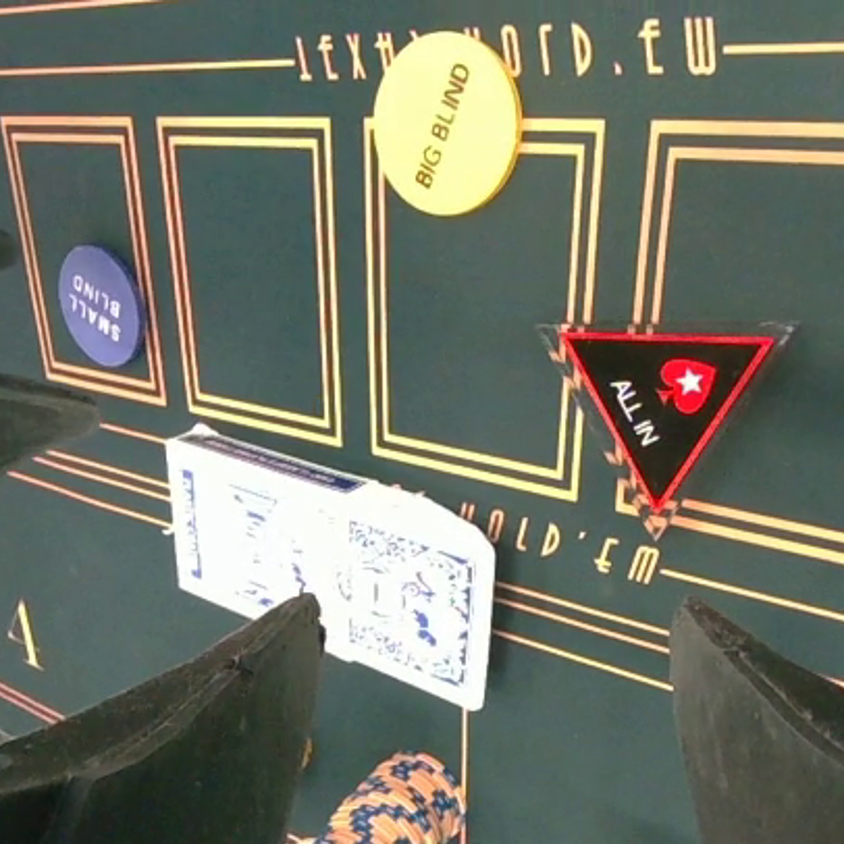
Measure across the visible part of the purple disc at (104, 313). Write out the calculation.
Actual span ≈ 4.8 cm
Opposite edges: (82, 246), (122, 365)
Span in the image = √((122 - 82)² + (365 - 246)²) = 126 px
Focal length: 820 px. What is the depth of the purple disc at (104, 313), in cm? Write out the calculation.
Distance = focal length × actual span / span in the image = 820 × 4.8 / 126 = 31.2 cm
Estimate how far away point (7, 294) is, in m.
0.362
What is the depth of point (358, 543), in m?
0.280
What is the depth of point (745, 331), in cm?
20.9
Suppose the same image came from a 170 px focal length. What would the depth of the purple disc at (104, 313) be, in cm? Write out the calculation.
Distance = focal length × actual span / span in the image = 170 × 4.8 / 126 = 6.5 cm
